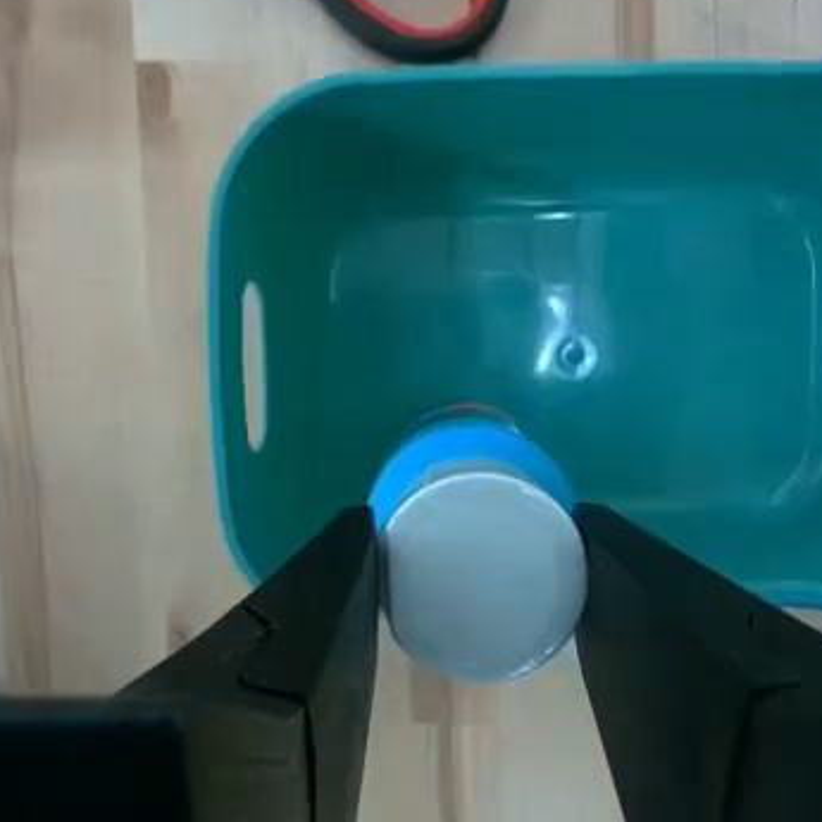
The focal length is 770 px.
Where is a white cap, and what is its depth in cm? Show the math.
Location: (482, 537)
Opposite edges: (477, 470), (492, 679)
Span in pixels = √((492 − 477)² + (679 − 470)²) = 210 px
Real span ≈ 2.6 cm
Distance = focal length × real span ÷ span in pixels = 770 × 2.6 ÷ 210 = 9.5 cm
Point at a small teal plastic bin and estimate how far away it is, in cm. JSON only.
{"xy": [646, 253], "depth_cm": 19.3}
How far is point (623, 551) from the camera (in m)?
0.089
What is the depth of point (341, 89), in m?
0.137
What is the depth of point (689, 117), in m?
0.152
